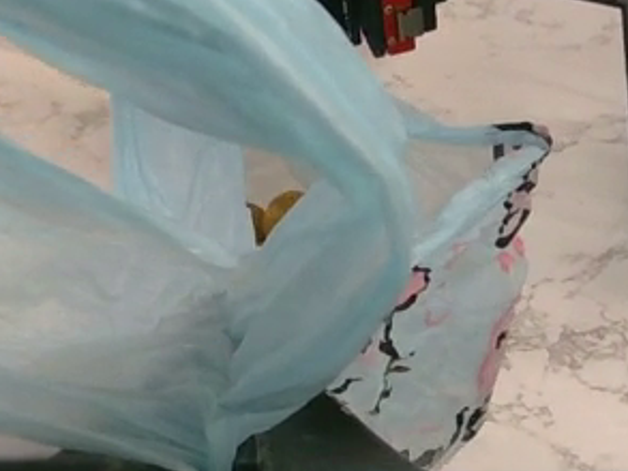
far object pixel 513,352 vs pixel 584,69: pixel 584,69
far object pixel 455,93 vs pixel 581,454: pixel 455,93
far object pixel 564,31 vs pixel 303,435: pixel 564,31
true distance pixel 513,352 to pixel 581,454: 6.6 cm
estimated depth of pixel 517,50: 66.6 cm
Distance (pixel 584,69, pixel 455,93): 11.3 cm
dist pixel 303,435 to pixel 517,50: 62.2 cm
